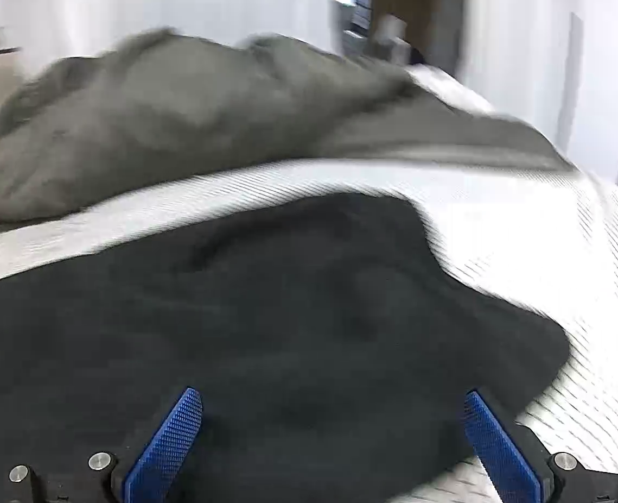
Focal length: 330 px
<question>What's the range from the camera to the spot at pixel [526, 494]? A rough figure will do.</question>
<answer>5 cm</answer>
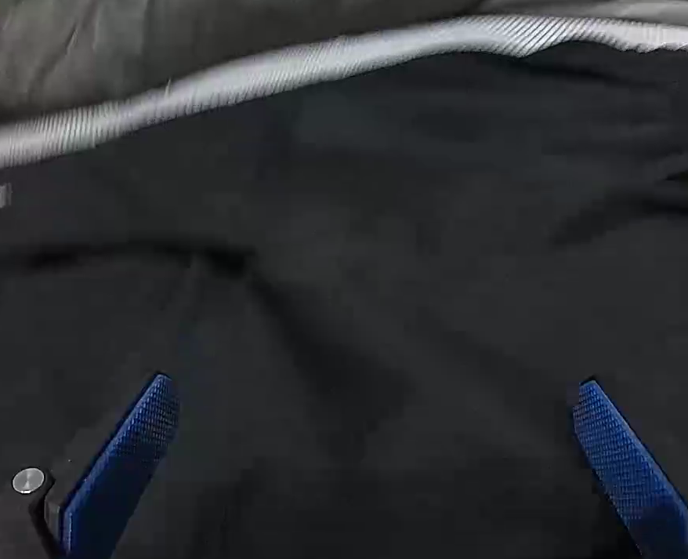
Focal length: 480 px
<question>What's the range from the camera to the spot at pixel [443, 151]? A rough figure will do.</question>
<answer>28 cm</answer>
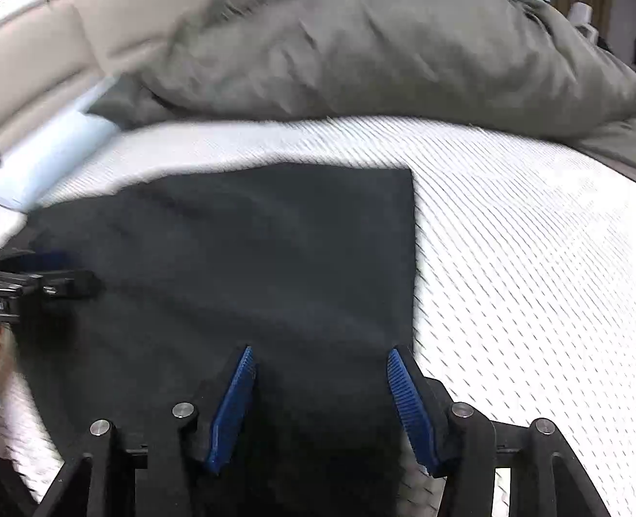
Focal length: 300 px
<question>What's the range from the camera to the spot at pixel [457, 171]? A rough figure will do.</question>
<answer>28 cm</answer>
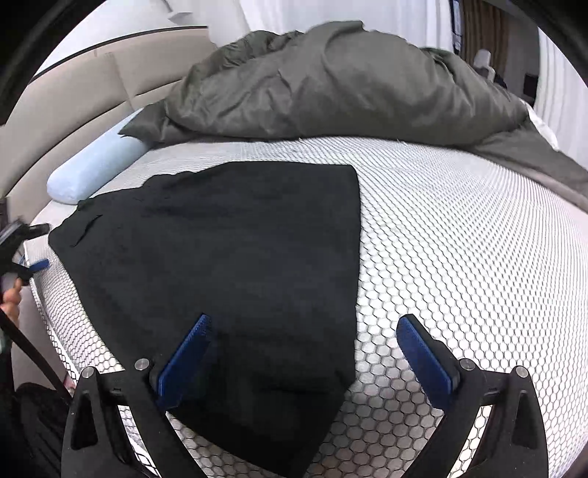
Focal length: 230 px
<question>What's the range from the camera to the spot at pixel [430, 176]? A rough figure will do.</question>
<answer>29 cm</answer>
